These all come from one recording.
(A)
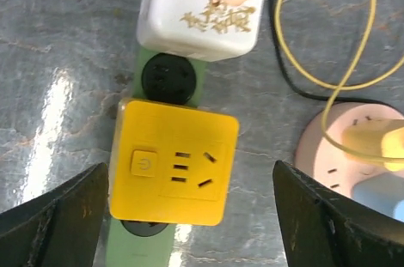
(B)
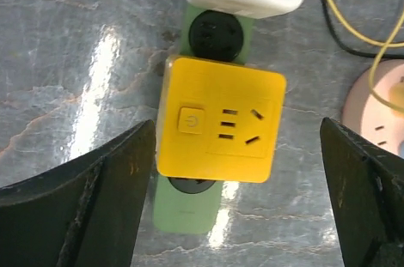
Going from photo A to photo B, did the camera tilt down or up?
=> down
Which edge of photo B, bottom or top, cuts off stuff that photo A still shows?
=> top
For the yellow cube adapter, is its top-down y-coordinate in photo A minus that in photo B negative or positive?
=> positive
